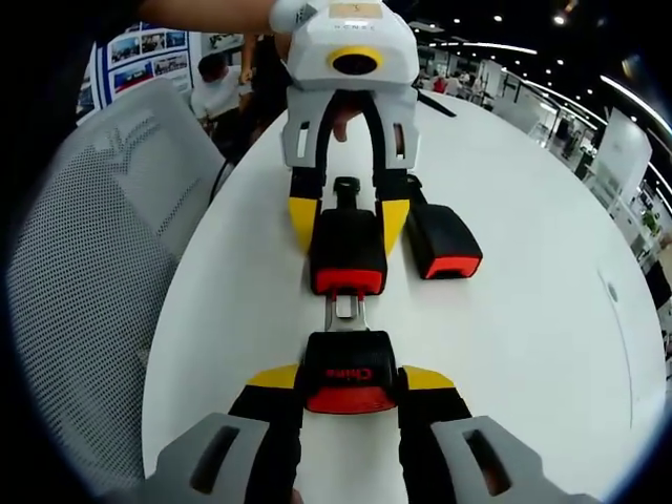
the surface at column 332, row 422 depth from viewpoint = 11.0 centimeters
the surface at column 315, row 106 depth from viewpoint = 13.3 centimeters
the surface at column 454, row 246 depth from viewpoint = 15.8 centimeters
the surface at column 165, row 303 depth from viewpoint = 15.0 centimeters
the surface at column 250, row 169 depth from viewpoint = 28.4 centimeters
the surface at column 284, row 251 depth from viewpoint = 19.1 centimeters
